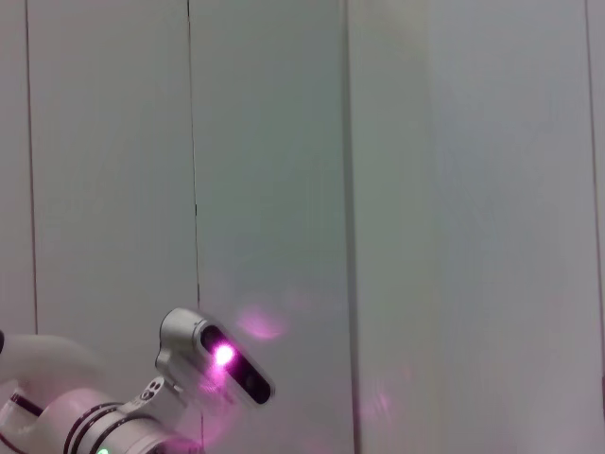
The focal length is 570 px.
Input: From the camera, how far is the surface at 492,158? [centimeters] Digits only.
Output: 77.3
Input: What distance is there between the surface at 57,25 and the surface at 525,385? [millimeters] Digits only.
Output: 1340
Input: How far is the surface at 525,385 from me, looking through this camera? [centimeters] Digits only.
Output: 72.3
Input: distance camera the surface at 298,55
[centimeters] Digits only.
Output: 143.4
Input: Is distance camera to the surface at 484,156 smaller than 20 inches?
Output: No.
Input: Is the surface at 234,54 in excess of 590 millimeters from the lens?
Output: Yes.
